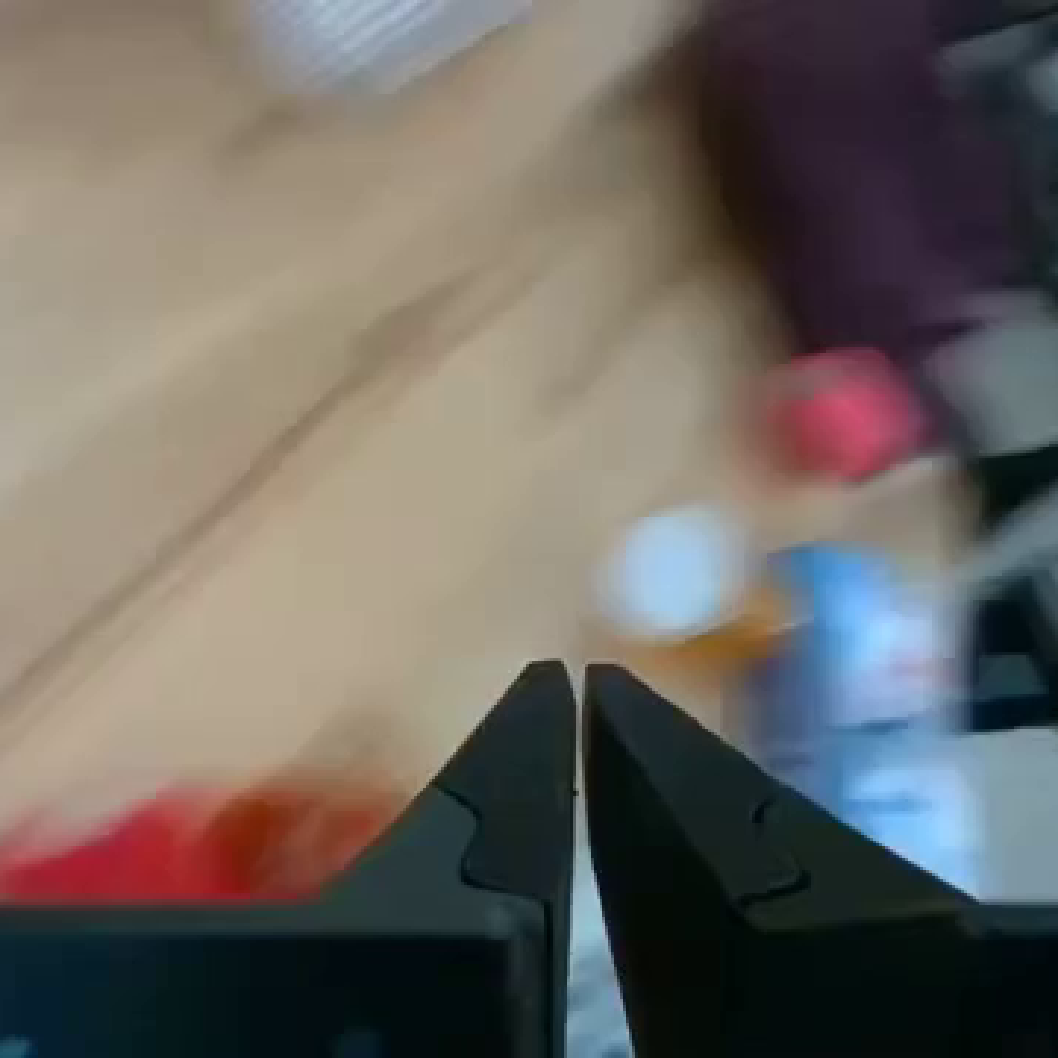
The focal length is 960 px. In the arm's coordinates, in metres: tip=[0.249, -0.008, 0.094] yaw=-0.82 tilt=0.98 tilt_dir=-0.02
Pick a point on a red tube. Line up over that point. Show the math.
Red tube: at (180, 847)
Spot straight below the gripper: (145, 753)
Offset right in the image ~ 0.010 m
Offset up in the image ~ -0.017 m
Image right, in the arm's axes = (cos(yaw), sin(yaw)) = (cos(-0.82), sin(-0.82)) = (0.682, -0.731)
Image up, in the arm's axes = (-sin(yaw), cos(yaw)) = (0.731, 0.682)
Move = offset right * image right + offset up * image up = 0.010 * (0.682, -0.731) + (-0.017) * (0.731, 0.682) = (-0.006, -0.019) m
New position = tip + move = (0.249, -0.008) + (-0.006, -0.019) = (0.243, -0.027) m
Length of the move = sqrt((-0.006)**2 + (-0.019)**2) = 0.01992 m
Already lined up (within 0.02 m)? 0.01992 < 0.02, so yes
